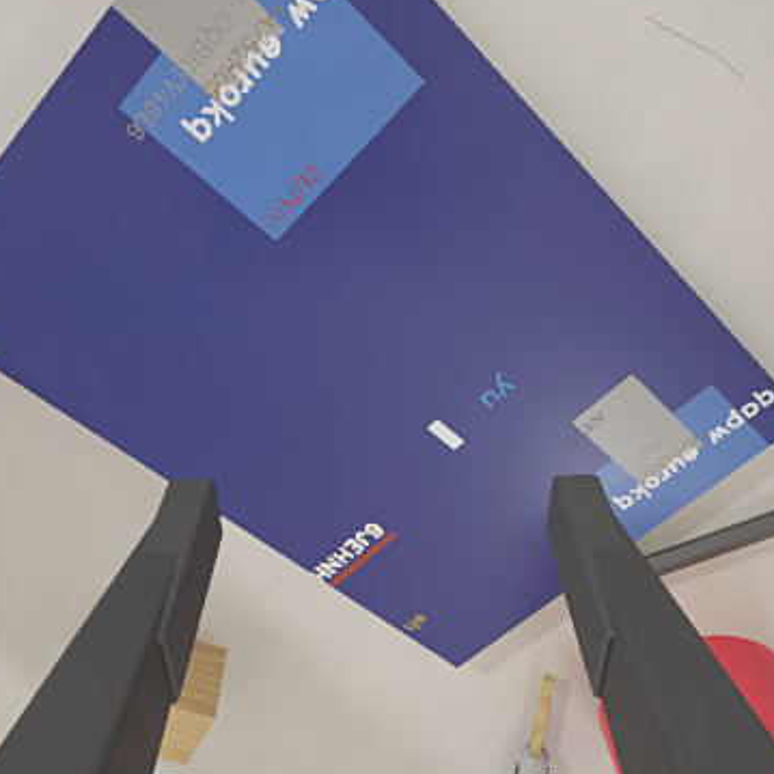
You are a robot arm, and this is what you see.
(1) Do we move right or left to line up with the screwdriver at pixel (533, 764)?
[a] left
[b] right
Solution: b
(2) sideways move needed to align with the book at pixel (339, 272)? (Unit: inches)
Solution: 0.5 inches left
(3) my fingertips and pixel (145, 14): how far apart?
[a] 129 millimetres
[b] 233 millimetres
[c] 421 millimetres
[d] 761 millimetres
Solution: a
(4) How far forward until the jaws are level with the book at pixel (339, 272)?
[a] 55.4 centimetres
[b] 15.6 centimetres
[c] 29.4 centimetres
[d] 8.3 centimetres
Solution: d
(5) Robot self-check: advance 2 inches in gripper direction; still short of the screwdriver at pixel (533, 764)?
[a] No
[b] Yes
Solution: b
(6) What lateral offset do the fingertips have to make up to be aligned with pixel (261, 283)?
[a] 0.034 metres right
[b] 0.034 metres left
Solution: b
